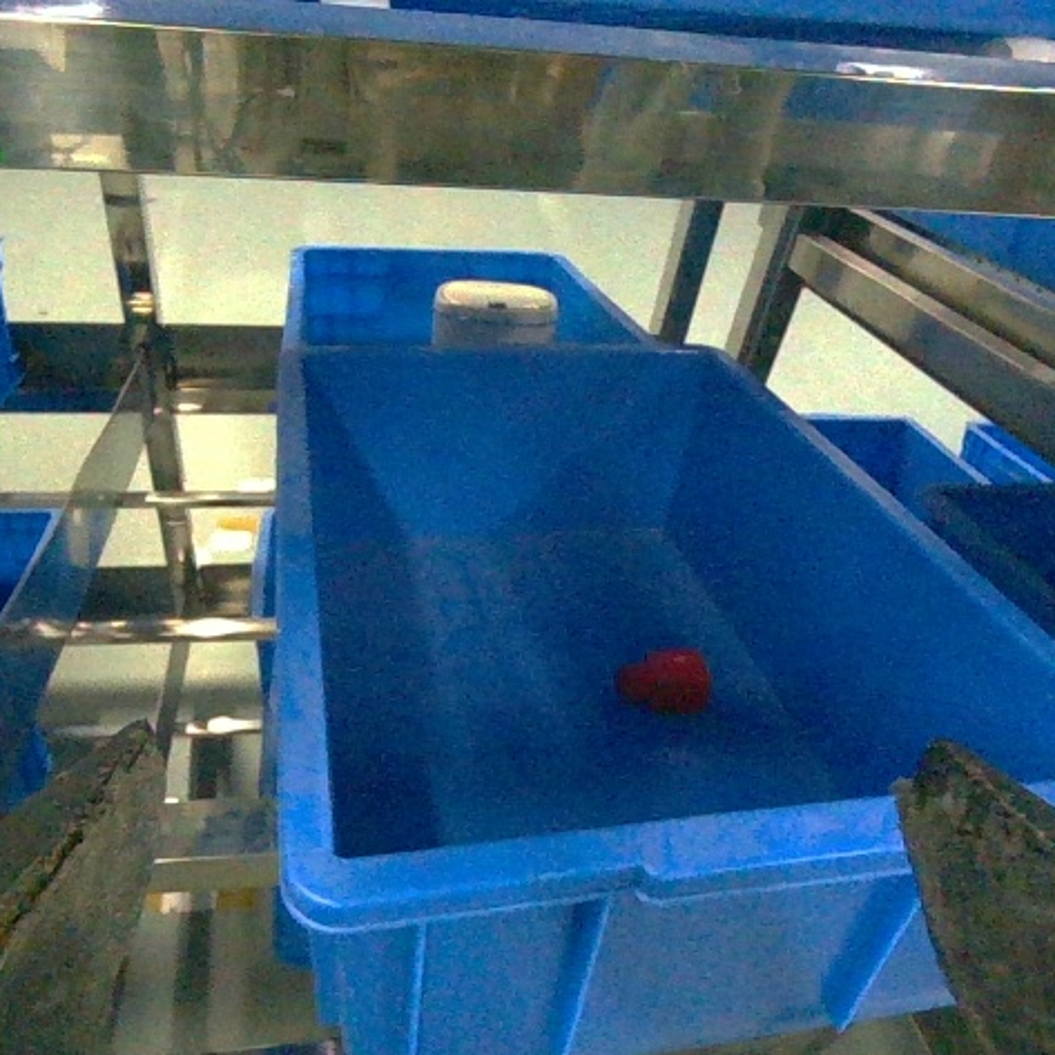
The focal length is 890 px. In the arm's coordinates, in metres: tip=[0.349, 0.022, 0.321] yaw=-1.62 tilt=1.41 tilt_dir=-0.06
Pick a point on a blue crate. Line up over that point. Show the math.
Blue crate: pixel (462, 895)
Going straight down, the gripper lands: below the picture
Offset right in the picture ≈ 0.006 m
Offset up in the picture ≈ 0.083 m
Picture right, in the arm's axes = (cos(yaw), sin(yaw)) = (cos(-1.62), sin(-1.62)) = (-0.049, -0.999)
Picture up, in the arm's axes = (-sin(yaw), cos(yaw)) = (0.999, -0.049)
Move = offset right · picture right + offset up · picture up = 0.006 · (-0.049, -0.999) + 0.083 · (0.999, -0.049) = (0.083, -0.010) m
Goal = tip + move = (0.349, 0.022) + (0.083, -0.010) = (0.432, 0.012) m
Distance to move = √(0.083² + (-0.010)²) = 0.084 m
Lined up already (within 0.02 m)? 0.084 ≥ 0.02, so no
